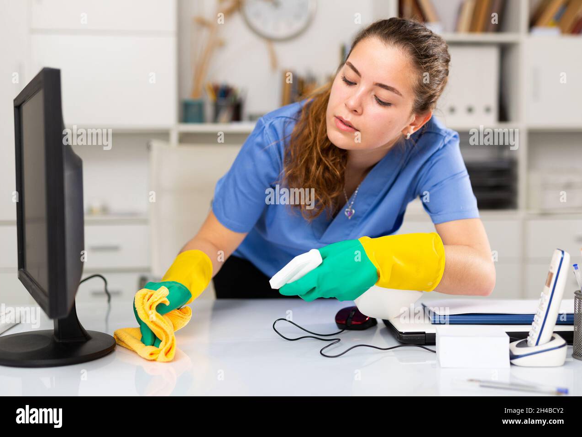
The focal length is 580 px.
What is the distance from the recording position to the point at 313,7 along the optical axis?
2.80 meters

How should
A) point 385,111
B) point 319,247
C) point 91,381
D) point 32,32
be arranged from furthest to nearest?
point 32,32
point 319,247
point 385,111
point 91,381

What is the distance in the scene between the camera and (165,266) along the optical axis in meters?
1.78

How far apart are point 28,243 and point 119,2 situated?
1.90m

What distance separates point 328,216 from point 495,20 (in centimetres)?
191

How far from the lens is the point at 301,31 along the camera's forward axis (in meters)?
2.81

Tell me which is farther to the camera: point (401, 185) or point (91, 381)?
point (401, 185)

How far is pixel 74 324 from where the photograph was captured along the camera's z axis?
88 cm

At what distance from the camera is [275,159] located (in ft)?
4.03

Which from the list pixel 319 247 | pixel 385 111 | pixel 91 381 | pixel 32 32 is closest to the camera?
pixel 91 381

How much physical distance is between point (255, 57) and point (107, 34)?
700 millimetres

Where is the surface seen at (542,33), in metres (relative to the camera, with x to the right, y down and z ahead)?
(1.16, -0.85, 2.66)

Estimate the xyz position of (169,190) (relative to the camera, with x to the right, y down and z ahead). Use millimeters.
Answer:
(-377, -86, 1782)

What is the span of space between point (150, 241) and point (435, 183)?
3.07 feet

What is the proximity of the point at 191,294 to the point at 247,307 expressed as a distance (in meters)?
0.19

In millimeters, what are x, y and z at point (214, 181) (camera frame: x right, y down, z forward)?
(-241, -116, 1816)

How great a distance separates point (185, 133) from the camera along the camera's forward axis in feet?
9.01

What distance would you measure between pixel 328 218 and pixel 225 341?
1.51ft

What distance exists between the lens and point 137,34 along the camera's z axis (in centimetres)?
253

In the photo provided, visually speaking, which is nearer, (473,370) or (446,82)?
(473,370)

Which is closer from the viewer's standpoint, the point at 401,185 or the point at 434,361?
the point at 434,361

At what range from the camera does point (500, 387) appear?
0.72 metres

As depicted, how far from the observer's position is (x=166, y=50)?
254 cm
